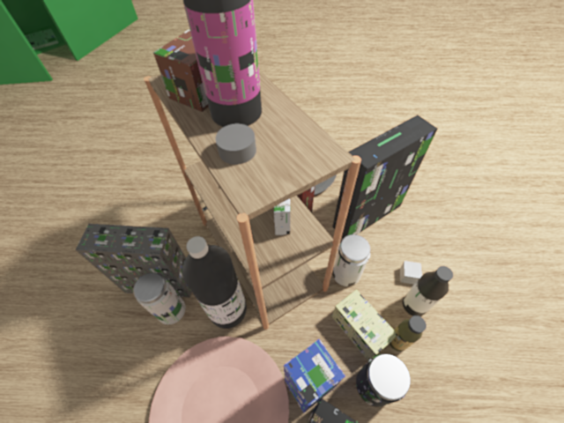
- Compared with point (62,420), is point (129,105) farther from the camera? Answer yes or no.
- yes
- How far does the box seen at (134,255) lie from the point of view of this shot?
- 59.4 centimeters
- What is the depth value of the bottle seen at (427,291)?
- 62.9 centimeters
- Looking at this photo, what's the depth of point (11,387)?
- 66.1 centimeters
